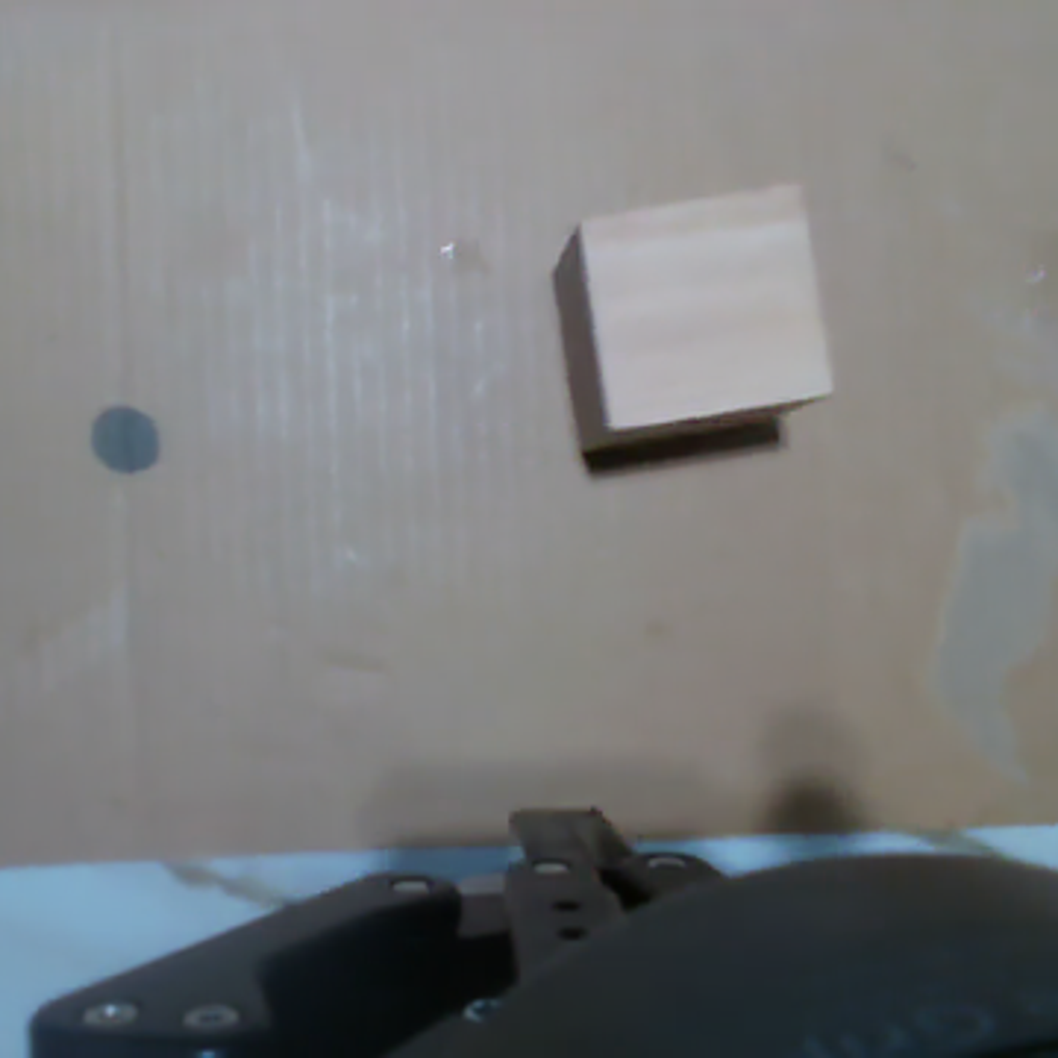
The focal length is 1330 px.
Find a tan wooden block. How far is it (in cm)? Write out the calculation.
Position in the image: (695, 342)
Edges: (673, 207), (710, 428)
Size in pixels = √((710 − 673)² + (428 − 207)²) = 224 px
Real size ≈ 6.1 cm
Depth = focal length × real size / size in pixels = 1330 × 6.1 / 224 = 36.2 cm
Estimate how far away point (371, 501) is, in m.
0.42
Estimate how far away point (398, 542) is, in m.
0.42
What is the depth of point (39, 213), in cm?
42.9
